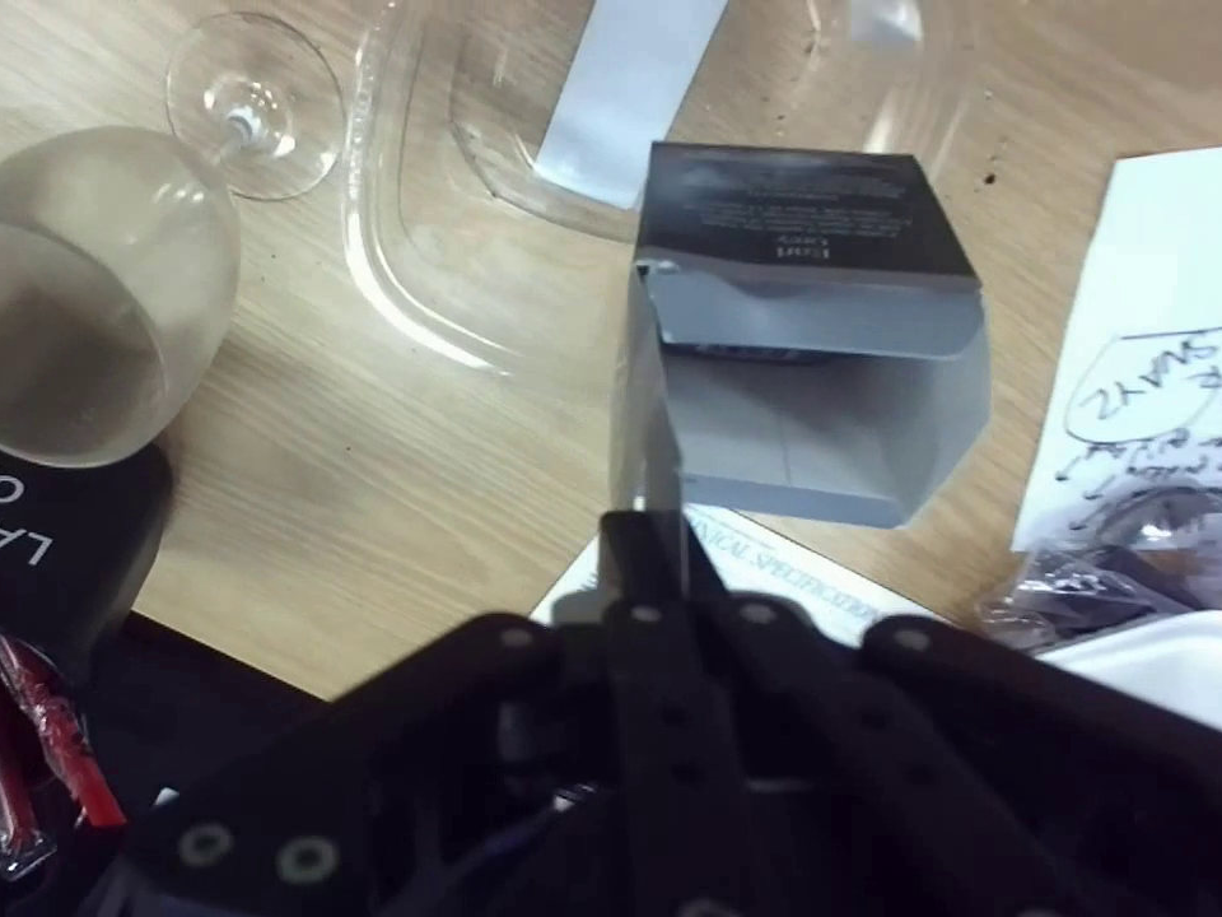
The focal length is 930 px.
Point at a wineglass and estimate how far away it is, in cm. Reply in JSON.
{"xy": [57, 288], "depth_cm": 27.6}
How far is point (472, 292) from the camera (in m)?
0.46
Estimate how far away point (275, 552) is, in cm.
58.2
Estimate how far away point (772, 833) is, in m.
0.09
